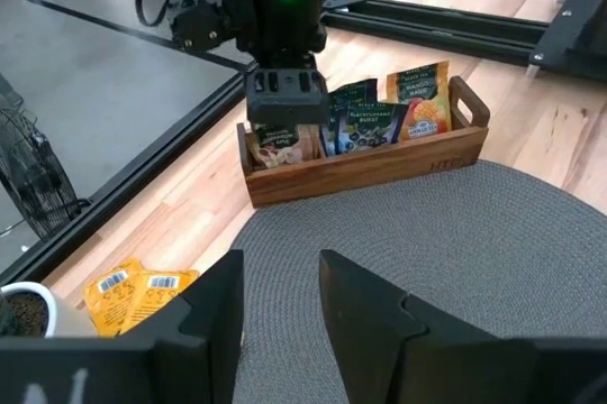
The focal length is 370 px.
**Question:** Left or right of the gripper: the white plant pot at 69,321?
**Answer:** left

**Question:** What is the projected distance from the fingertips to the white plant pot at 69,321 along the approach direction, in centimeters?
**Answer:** 15.9 cm

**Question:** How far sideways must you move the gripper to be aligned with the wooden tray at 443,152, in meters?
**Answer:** right 0.186 m

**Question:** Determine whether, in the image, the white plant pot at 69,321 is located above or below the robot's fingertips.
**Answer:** below

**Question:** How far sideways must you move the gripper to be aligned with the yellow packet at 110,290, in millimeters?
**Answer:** left 152 mm

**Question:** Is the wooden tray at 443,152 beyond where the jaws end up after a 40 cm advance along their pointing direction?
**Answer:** no

